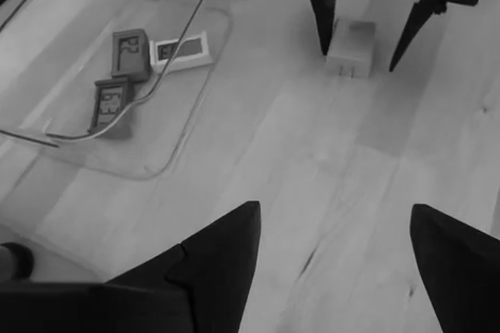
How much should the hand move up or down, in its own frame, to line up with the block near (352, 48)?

3.9cm up

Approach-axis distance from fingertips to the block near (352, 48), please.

roughly 28.2cm

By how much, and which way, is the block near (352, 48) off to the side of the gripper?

4.1cm to the right

